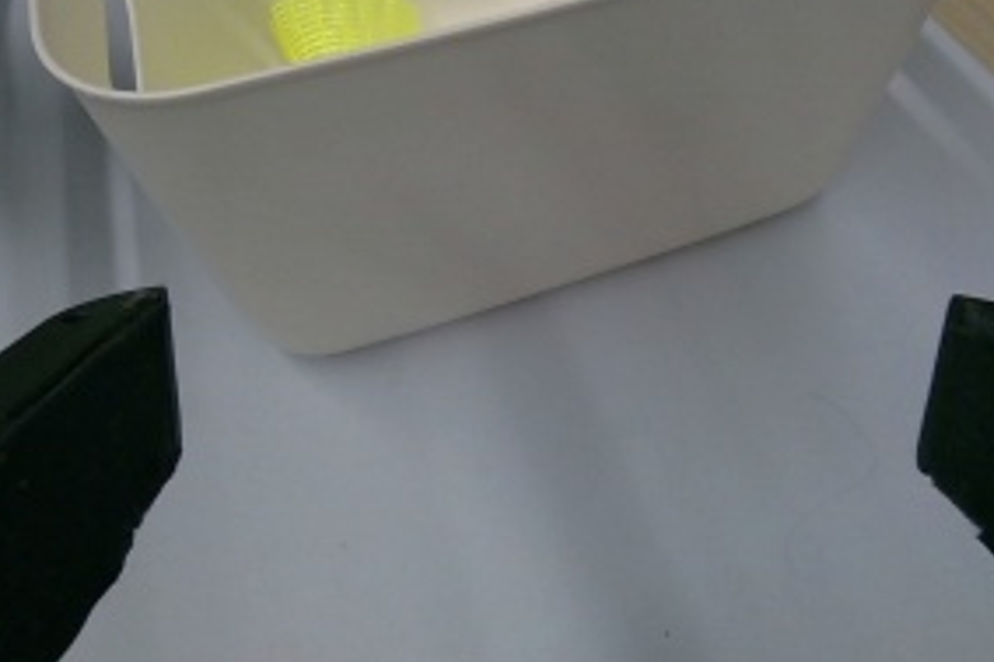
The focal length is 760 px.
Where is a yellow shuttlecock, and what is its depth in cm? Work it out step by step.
Location: (334, 15)
Edges: (273, 27), (407, 1)
Apparent span = sqrt((407 - 273)^2 + (27 - 1)^2) = 136 px
Physical span ≈ 5.7 cm
Distance = focal length * physical span / apparent span = 760 * 5.7 / 136 = 31.9 cm
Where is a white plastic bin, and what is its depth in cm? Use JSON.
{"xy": [628, 92], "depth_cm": 20.1}
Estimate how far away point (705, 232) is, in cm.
28.9
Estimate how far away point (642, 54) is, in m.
0.19
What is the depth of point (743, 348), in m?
0.28
